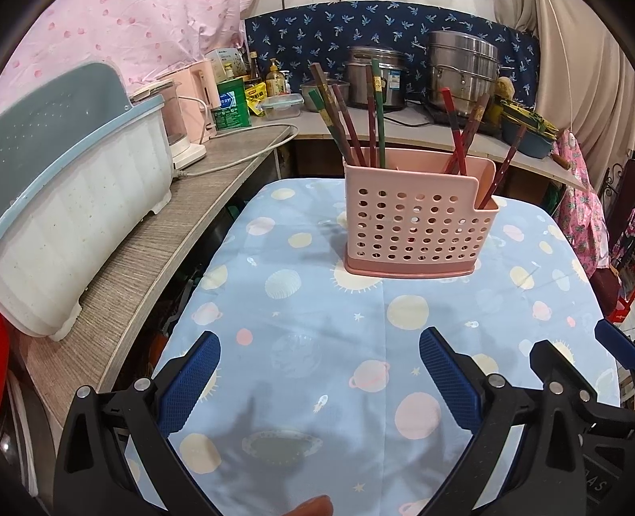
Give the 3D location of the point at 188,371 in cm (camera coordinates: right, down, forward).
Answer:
(-4.9, 4.3, 7.8)

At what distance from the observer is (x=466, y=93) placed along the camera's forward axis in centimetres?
57.5

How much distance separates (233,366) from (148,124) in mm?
344

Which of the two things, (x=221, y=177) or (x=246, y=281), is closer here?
(x=246, y=281)

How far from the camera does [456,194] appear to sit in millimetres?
213

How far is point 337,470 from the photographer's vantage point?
0.158 metres

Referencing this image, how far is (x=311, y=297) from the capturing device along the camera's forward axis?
0.294 m

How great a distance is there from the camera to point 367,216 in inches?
10.01

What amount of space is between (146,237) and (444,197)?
0.398 m

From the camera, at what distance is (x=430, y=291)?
0.282 metres

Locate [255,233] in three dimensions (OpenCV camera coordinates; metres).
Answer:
(-0.100, -0.039, 0.385)

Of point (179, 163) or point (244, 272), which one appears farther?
point (179, 163)

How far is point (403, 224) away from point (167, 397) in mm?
250

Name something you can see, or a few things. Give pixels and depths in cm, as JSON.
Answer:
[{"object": "pink holder", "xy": [417, 223], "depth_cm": 24.6}, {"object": "worktop", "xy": [301, 319], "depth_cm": 27.4}]

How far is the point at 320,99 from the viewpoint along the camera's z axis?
17.4 cm

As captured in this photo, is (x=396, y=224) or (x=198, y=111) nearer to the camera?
(x=396, y=224)

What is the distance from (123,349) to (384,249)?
0.319 metres

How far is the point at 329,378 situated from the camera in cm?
22.4
